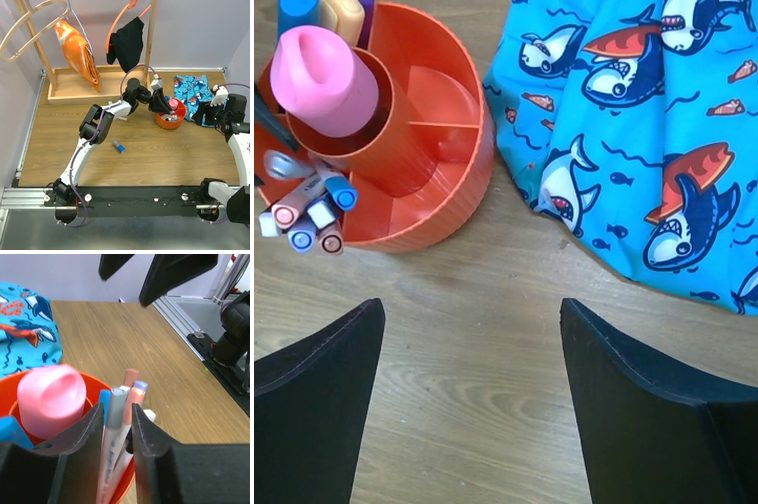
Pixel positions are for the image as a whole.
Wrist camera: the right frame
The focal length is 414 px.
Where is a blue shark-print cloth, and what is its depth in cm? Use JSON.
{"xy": [673, 126], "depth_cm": 25.7}
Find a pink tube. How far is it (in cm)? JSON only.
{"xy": [321, 68], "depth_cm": 17.9}
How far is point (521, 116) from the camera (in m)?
0.292
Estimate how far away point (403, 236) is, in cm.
24.0
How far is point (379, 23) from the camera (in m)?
0.249
